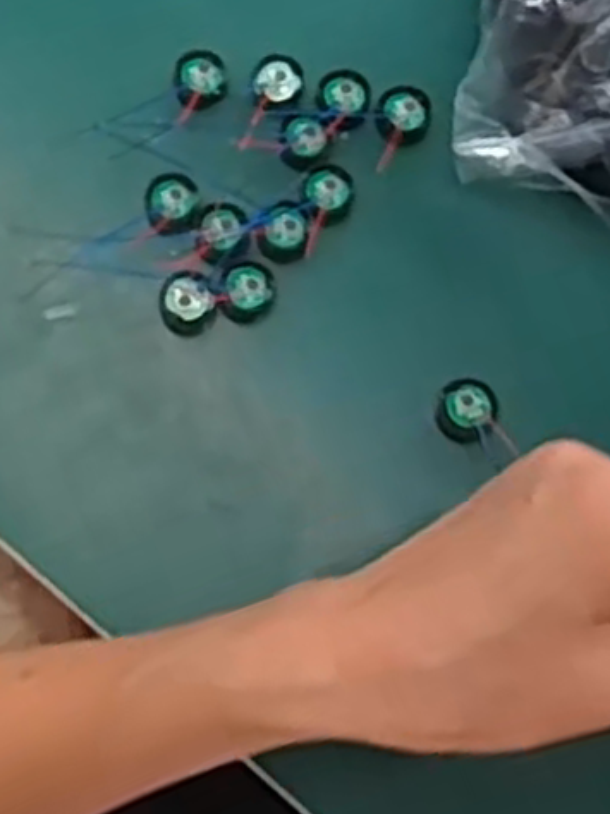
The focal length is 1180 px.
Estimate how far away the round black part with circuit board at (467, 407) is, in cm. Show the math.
Opposite edges: (467, 377), (467, 445)
Real size ≈ 2.5 cm
Apparent size = 445 - 377 = 68 px
Distance from the camera = focal length · real size / apparent size = 1180 · 2.5 / 68 = 43.4 cm
